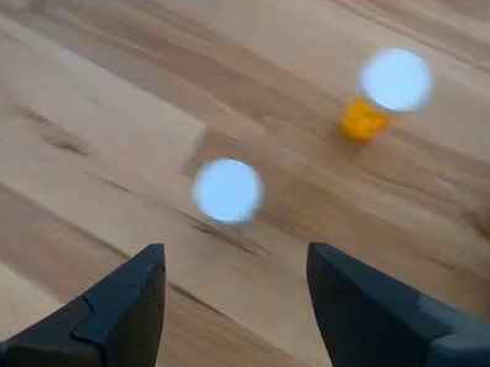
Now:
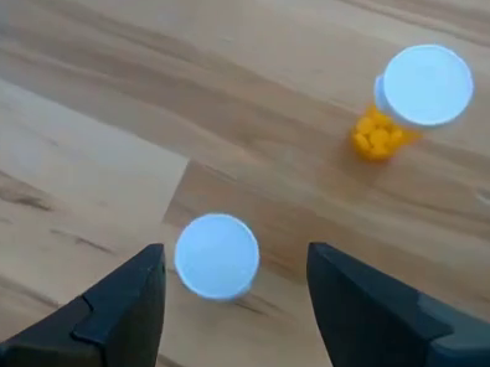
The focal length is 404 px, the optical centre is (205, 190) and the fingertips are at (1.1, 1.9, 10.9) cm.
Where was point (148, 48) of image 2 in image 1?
[180, 30]
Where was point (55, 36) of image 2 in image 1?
[102, 11]
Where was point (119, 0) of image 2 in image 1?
out of view
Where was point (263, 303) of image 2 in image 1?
[259, 247]
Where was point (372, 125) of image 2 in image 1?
[360, 113]
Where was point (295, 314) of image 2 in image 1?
[283, 258]
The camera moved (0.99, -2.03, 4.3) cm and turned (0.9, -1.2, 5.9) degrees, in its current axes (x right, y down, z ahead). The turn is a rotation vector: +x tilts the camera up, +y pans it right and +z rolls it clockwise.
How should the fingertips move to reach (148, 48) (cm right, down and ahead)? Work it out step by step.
Match in image 1: (180, 30)
Lens distortion: small
Without the rotation = (180, 30) rotated by (-0.9, 1.2, -5.9) degrees = (173, 40)
Shift in x = 173 − 148 = 25 px
Pixels from centre = 173 − 205 = -32 px
Depth = (focal length × move right − pixels from centre × move ahead) ÷ shift = (404 × 0.99 − (-32) × 4.3) ÷ 25 = (399.96 − (-137.6)) ÷ 25 = 537.56 ÷ 25 = 21.5 cm
Right of the camera = (x − centre x) × depth ÷ focal length = (148 − 205) × 21.5 ÷ 404 = -3.0 cm
Down from the camera = (y − centre y) × depth ÷ focal length = (48 − 190) × 21.5 ÷ 404 = -7.6 cm
Offset = (right, down, depth) − fingertips = (-3.0, -7.6, 21.5) − (1.1, 1.9, 10.9) = (-4.1, -9.5, 10.6) cm
Between the fingers? no
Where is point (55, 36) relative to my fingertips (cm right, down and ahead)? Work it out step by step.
Match in image 1: (102, 11)
Lens distortion: small
Without the rotation = (102, 11) rotated by (-0.9, 1.2, -5.9) degrees = (94, 30)
Shift in x = 94 − 55 = 39 px
Pixels from centre = 94 − 205 = -111 px
Depth = (focal length × move right − pixels from centre × move ahead) ÷ shift = (404 × 0.99 − (-111) × 4.3) ÷ 39 = (399.96 − (-477.3)) ÷ 39 = 877.26 ÷ 39 = 22.5 cm
Right of the camera ≈ -8.5 cm
Down from the camera ≈ -8.7 cm
Offset = (right, down, depth) − fingertips = (-8.5, -8.7, 22.5) − (1.1, 1.9, 10.9) = (-9.6, -10.6, 11.6) cm
Between the fingers? no
